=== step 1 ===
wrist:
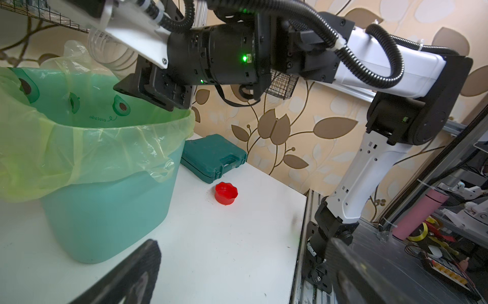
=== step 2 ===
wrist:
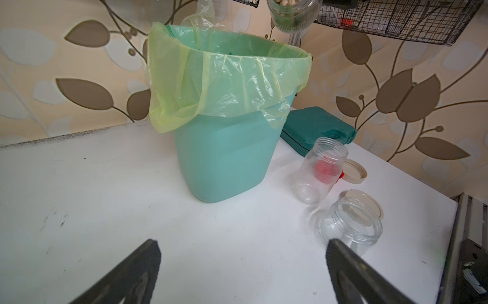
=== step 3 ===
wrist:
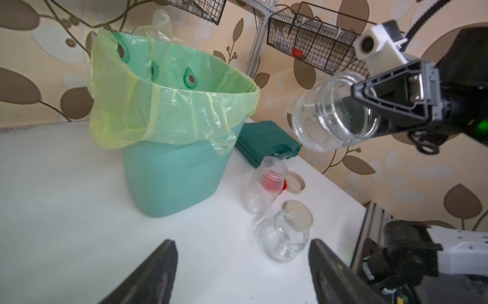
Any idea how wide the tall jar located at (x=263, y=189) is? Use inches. 2.8 inches
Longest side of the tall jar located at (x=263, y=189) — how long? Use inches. 5.7 inches
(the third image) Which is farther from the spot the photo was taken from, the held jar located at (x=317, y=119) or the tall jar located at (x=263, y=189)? the tall jar
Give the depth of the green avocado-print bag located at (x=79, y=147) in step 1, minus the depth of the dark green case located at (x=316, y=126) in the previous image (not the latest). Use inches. -14.7 inches
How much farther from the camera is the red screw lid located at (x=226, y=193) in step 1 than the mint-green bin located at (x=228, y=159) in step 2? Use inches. 10.7 inches
